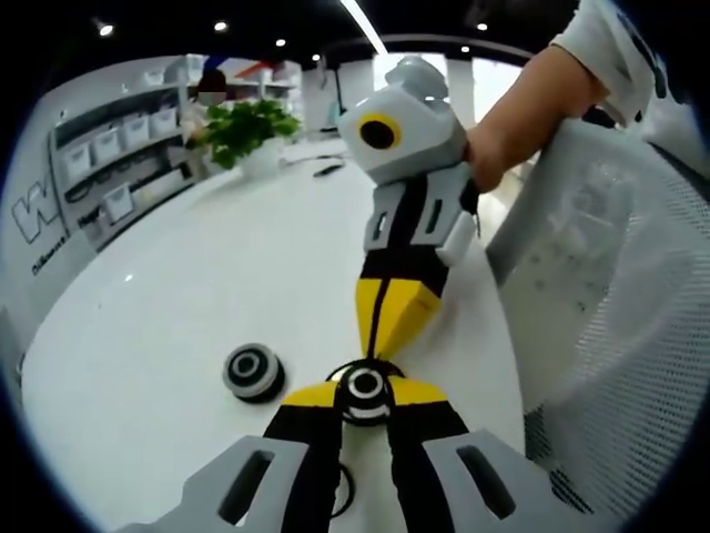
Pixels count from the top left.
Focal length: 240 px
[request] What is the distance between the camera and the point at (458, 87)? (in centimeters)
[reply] 341.2 centimeters
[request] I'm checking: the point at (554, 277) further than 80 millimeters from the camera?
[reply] Yes
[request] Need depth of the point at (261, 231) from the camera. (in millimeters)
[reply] 343 millimeters
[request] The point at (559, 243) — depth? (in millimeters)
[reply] 165 millimeters
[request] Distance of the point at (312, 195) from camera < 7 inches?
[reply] No
